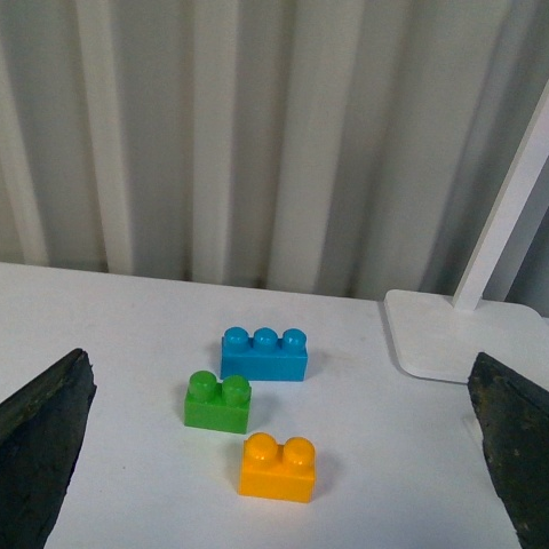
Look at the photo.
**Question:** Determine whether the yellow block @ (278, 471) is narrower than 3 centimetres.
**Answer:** No

